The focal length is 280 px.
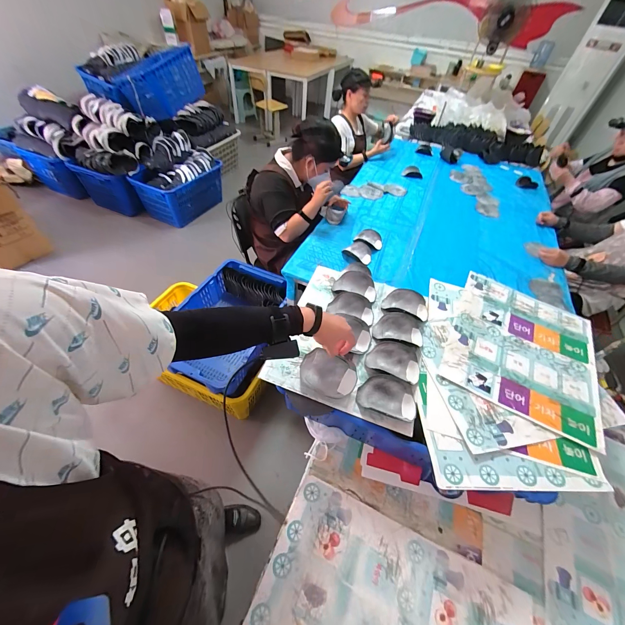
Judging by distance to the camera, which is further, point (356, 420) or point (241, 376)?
point (241, 376)

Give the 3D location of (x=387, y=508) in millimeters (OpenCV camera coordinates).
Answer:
(185, 485, 700)

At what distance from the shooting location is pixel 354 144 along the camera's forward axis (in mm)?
2141

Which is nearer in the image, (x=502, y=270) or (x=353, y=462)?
(x=353, y=462)

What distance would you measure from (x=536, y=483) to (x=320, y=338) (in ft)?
1.83

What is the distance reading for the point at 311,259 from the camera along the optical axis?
131.1 centimetres

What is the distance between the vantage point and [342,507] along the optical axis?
0.69 m

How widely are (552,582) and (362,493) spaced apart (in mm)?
447

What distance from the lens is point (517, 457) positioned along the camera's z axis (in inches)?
25.07

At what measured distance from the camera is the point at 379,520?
680mm

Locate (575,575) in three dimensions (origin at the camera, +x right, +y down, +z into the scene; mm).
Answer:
(603, 603, 650)

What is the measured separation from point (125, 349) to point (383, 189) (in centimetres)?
178.6

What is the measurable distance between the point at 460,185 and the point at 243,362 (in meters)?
1.86

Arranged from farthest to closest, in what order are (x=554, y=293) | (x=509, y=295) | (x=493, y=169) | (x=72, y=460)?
(x=493, y=169)
(x=554, y=293)
(x=509, y=295)
(x=72, y=460)

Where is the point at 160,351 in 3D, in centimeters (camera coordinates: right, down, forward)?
(-20.3, 5.2, 37.7)

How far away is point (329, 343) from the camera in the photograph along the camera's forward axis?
61.3 cm

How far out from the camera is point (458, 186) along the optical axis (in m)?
1.94

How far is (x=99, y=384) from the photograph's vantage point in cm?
30.7

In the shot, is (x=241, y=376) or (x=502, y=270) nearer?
(x=241, y=376)

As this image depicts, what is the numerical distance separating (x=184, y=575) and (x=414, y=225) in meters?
1.63

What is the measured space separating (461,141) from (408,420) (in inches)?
98.34

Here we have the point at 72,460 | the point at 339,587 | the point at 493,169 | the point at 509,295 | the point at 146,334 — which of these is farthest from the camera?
the point at 493,169

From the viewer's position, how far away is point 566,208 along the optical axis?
1.88 meters
